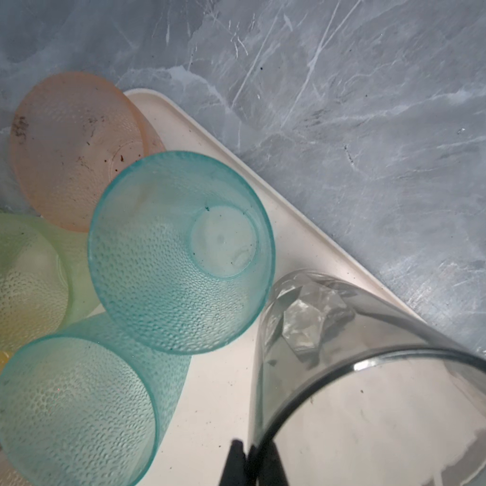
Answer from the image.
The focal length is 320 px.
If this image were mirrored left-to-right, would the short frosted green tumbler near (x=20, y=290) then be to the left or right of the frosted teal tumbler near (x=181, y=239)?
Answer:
right
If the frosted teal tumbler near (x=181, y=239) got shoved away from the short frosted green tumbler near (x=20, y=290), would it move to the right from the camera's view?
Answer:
yes
